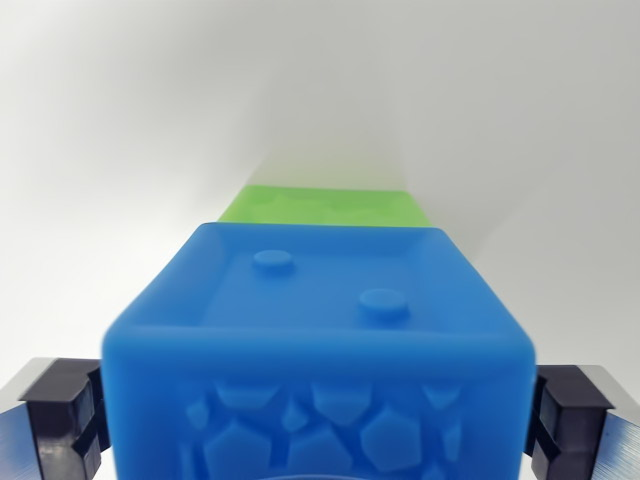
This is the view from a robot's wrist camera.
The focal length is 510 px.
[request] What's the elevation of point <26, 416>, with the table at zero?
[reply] Around 8.3 cm
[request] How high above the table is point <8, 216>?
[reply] Around 0.0 cm
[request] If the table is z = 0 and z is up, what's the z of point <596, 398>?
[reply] Around 7.8 cm
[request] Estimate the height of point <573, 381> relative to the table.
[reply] Around 7.2 cm
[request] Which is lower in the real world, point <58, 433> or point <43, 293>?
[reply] Point <43, 293>
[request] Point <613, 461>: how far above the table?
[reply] Around 8.5 cm
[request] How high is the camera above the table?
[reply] Around 15.7 cm
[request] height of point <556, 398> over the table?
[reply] Around 7.8 cm
